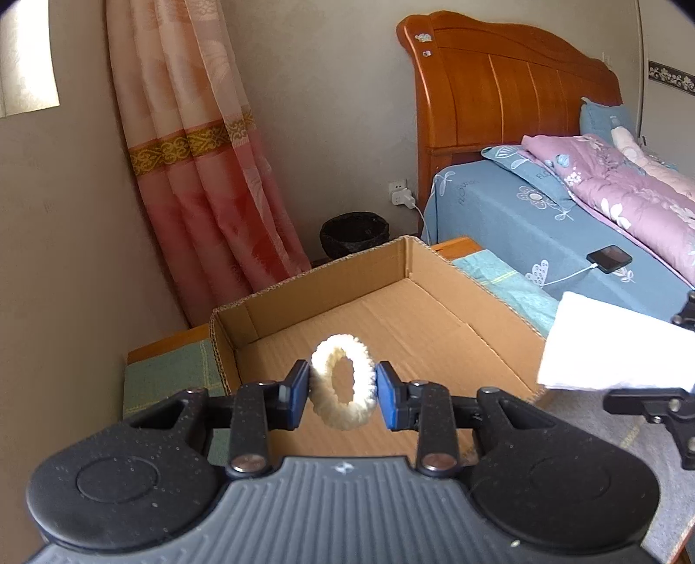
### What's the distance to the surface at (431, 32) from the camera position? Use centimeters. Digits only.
88.5

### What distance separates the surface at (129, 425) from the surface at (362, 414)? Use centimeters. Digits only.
10.1

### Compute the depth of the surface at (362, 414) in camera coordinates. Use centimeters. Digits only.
14.0

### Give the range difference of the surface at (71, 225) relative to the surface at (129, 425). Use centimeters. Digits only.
24.2

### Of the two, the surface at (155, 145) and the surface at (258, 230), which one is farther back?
surface at (258, 230)

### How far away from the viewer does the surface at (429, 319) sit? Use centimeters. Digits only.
36.5

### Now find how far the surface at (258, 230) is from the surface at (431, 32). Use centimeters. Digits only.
97.3

